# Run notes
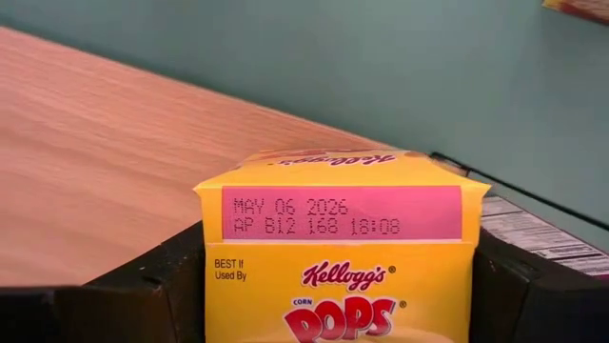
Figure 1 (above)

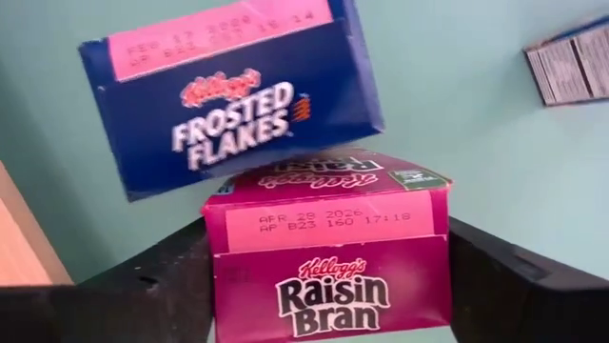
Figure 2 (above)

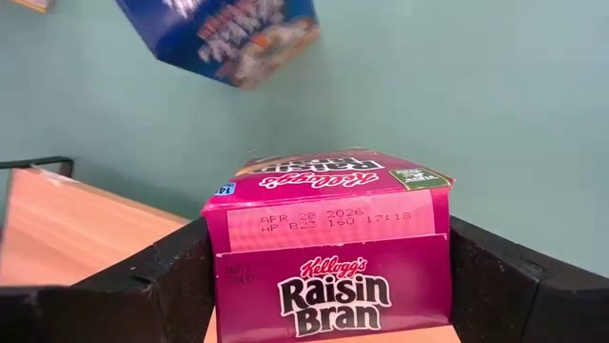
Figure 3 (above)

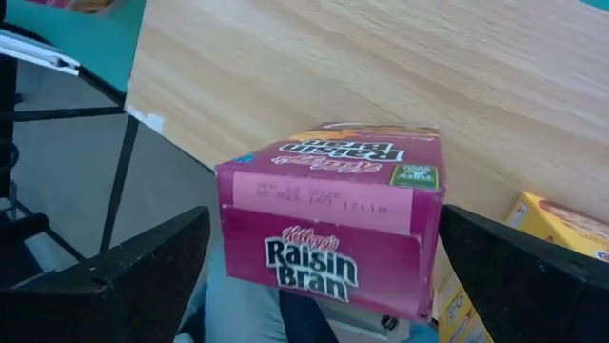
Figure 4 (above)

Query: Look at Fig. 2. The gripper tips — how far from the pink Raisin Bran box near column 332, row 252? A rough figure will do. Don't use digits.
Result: Twenty-nine millimetres.
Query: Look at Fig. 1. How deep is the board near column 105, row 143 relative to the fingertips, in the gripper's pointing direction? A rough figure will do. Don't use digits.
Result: Ninety-five millimetres.
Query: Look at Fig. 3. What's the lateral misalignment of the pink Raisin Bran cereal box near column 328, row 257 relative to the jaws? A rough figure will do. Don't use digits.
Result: Four millimetres left.
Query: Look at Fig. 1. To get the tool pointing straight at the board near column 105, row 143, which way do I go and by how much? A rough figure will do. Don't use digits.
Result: One hundred thirty-eight millimetres left and three millimetres up.
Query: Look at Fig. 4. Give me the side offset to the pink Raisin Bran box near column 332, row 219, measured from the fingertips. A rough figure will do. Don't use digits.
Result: Two millimetres left.
